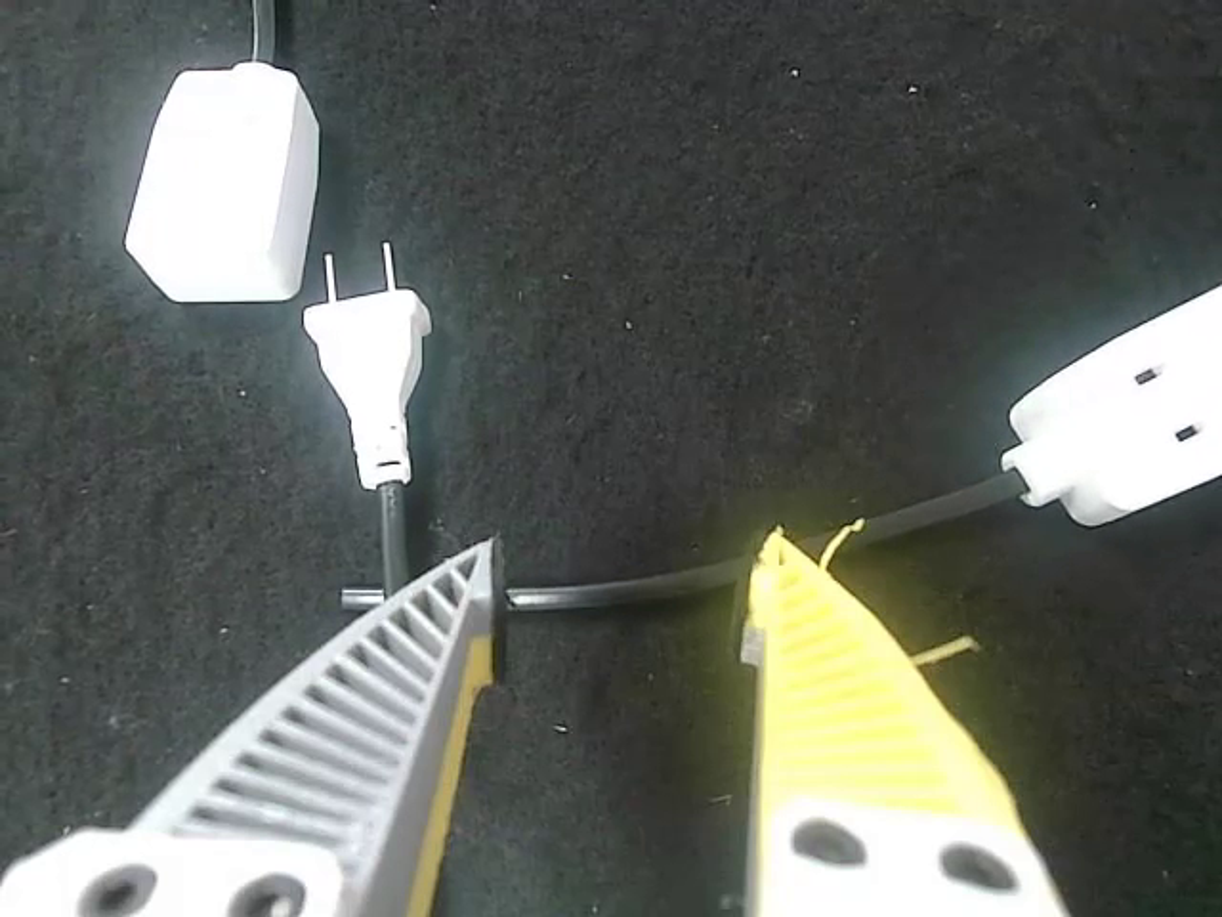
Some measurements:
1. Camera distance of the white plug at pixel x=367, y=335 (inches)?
7in
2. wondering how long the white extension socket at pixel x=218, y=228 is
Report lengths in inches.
2in
